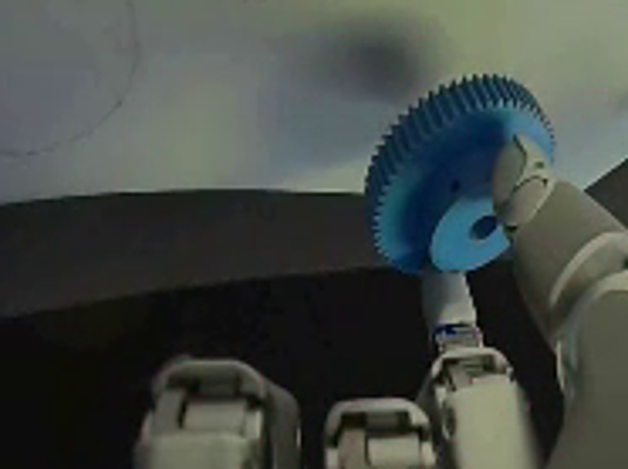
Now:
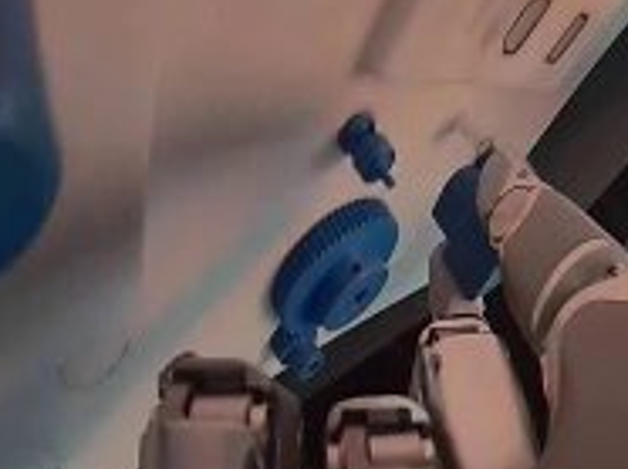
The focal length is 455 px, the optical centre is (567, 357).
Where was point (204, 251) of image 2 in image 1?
out of view
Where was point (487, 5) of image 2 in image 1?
out of view
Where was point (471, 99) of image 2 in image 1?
out of view
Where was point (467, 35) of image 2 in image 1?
out of view
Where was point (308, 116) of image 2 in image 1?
out of view
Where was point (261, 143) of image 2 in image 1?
out of view
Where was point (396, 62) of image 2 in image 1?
out of view
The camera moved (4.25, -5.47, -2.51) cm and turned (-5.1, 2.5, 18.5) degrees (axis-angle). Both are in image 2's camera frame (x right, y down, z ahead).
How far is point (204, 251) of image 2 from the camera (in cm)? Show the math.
In image 1: out of view, so can't triangulate
Depth ≈ 11.1 cm
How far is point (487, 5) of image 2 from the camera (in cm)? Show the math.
In image 1: out of view, so can't triangulate
Depth ≈ 12.4 cm
